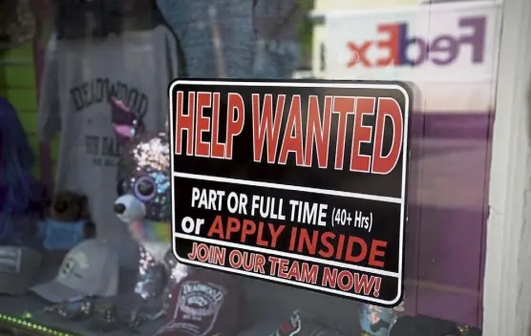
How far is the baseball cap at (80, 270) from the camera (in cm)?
111.2
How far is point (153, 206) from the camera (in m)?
1.026
